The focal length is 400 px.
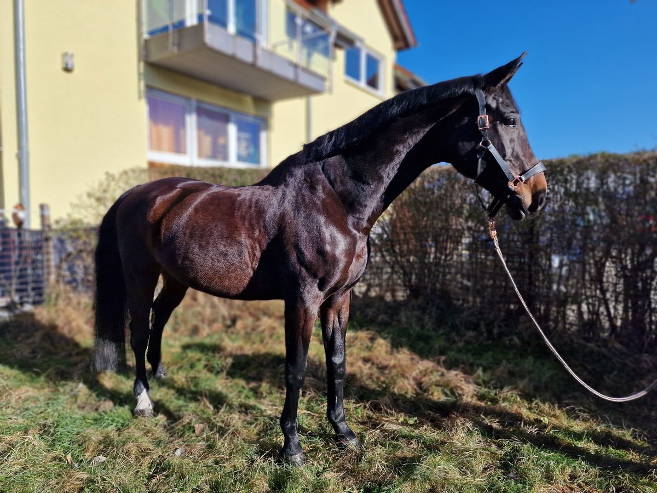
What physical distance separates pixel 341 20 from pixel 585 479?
14533 mm

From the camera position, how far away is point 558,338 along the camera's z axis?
421cm

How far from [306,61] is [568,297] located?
9.28 meters

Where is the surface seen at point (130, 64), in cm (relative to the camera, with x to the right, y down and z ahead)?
(-400, -368, 798)

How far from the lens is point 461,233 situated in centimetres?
474

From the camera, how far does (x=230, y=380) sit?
3.64 meters

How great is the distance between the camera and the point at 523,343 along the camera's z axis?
14.0 feet

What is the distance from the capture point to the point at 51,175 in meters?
6.90

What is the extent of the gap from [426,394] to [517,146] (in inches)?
83.2

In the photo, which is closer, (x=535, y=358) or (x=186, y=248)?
(x=186, y=248)

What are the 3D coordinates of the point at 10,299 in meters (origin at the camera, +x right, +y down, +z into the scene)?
(-4.39, 0.73, 5.46)

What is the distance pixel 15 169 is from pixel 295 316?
21.5 ft

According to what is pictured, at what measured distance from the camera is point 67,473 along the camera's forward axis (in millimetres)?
2293

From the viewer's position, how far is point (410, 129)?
2.30 metres

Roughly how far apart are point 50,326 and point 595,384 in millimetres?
5954

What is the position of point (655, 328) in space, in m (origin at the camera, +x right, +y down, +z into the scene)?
(3.10, 0.78, 3.75)

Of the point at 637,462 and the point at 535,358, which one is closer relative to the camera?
the point at 637,462

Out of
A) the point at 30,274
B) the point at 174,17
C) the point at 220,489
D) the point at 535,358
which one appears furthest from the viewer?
the point at 174,17

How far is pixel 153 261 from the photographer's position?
2900mm

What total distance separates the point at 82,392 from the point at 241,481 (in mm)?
1956

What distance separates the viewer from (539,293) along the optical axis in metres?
4.33

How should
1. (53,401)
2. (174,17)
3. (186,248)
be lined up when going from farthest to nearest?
(174,17) → (53,401) → (186,248)

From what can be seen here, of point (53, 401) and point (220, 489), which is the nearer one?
point (220, 489)
